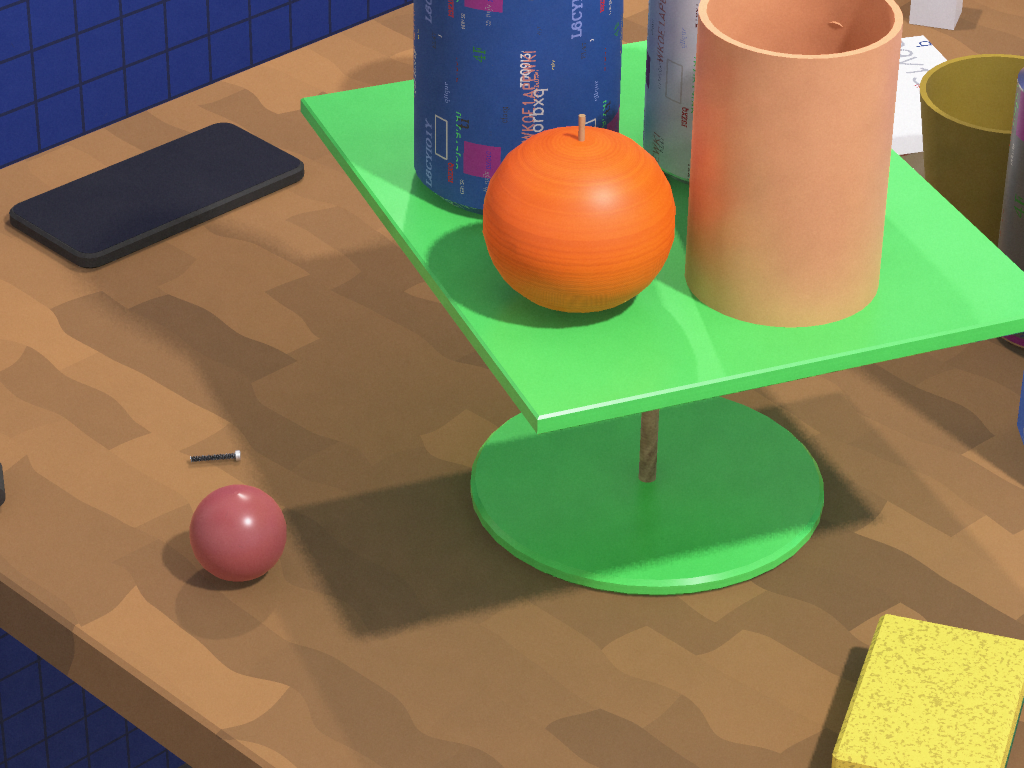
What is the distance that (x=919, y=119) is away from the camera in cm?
153.7

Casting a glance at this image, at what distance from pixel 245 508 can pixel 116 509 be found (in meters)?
0.09

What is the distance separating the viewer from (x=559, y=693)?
1166 millimetres

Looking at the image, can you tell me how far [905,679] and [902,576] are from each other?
0.10 m

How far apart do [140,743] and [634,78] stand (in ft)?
3.12

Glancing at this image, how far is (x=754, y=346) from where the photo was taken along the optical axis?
1109mm

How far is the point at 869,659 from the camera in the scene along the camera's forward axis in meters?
1.15

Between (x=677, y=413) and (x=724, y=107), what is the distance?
0.26 metres

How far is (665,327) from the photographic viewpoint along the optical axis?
111.9cm

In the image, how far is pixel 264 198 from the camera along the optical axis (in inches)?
59.01

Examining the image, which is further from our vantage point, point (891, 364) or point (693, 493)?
point (891, 364)

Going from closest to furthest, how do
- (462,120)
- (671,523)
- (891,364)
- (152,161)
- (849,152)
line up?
(849,152), (462,120), (671,523), (891,364), (152,161)

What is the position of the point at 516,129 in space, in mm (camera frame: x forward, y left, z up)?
(1160, -2, 99)

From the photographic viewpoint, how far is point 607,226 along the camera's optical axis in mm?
1086

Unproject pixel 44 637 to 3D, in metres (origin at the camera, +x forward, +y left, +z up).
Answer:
(1.218, 0.191, -0.104)

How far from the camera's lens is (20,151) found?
1801 mm

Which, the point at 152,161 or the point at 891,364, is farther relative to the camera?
the point at 152,161
